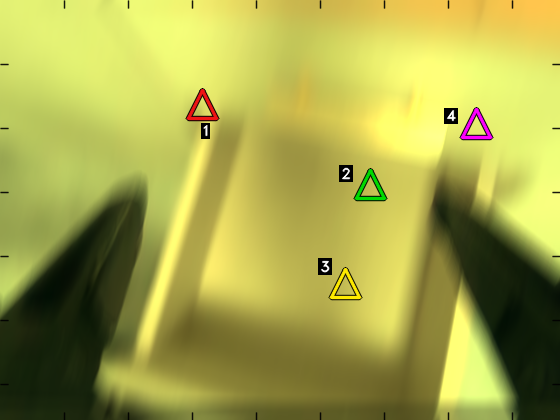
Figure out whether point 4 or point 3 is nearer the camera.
Point 4
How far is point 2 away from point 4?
253 mm
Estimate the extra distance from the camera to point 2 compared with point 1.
175 mm
